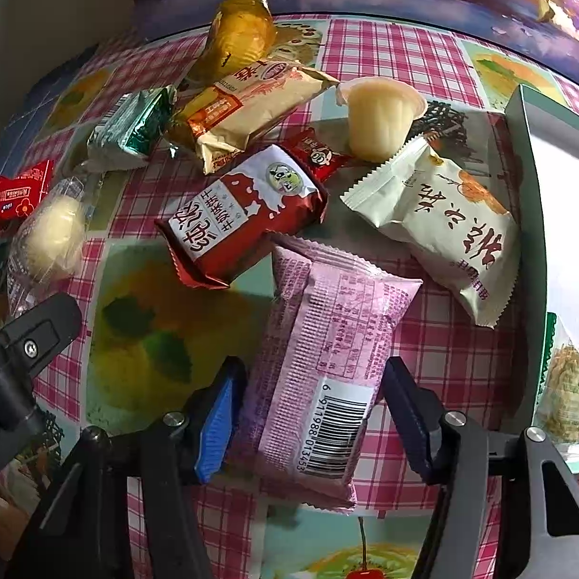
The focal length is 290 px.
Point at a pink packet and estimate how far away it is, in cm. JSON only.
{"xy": [336, 312], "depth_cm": 9.6}
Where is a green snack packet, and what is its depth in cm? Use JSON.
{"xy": [126, 136], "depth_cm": 14.0}
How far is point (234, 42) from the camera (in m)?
0.135
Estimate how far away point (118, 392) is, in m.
0.131
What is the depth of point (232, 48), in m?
0.137
